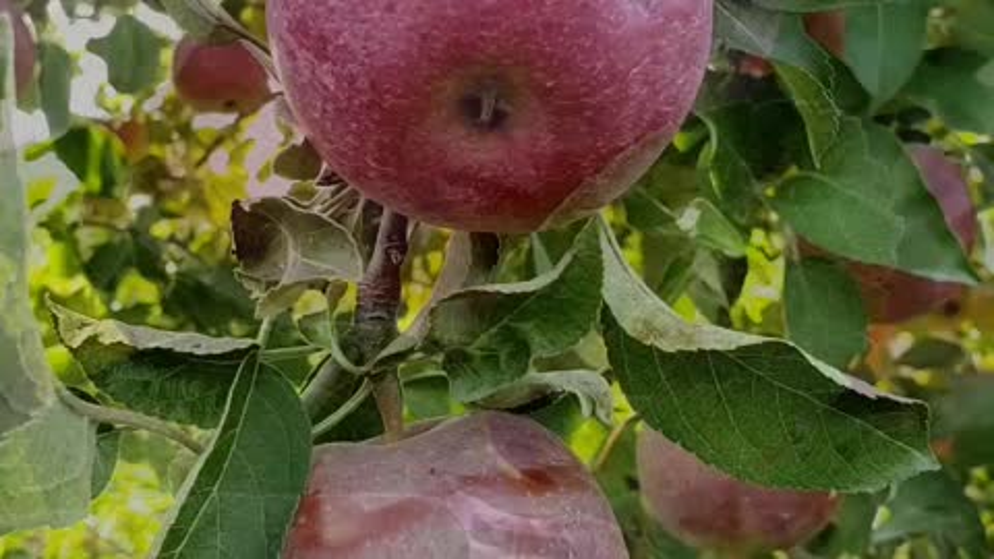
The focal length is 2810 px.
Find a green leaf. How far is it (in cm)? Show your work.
Pixel: (754, 398)
Endpoints: (605, 328), (928, 468)
Size in the image = √((928 − 605)² + (468 − 328)²) = 352 px
Physical size ≈ 7.6 cm
Depth = focal length × physical size / size in the image = 2810 × 7.6 / 352 = 60.7 cm
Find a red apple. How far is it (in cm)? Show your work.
Pixel: (908, 286)
Endpoints: (889, 321), (957, 166)
Size in the image = √((957 − 889)² + (321 − 166)²) = 169 px
Physical size ≈ 5.4 cm
Depth = focal length × physical size / size in the image = 2810 × 5.4 / 169 = 89.8 cm
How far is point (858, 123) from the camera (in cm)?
78.4
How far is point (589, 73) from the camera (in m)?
0.542
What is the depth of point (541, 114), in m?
0.547
